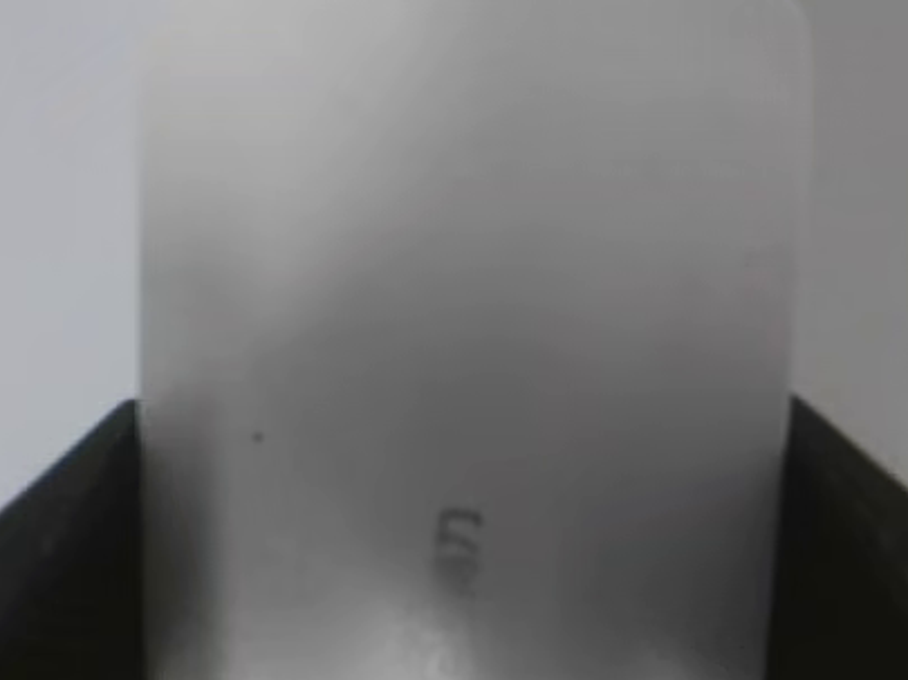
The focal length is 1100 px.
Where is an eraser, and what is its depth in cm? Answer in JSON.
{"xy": [469, 234], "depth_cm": 9.7}
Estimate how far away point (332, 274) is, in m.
0.098
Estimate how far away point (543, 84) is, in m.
0.096
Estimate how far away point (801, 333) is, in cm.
20.5
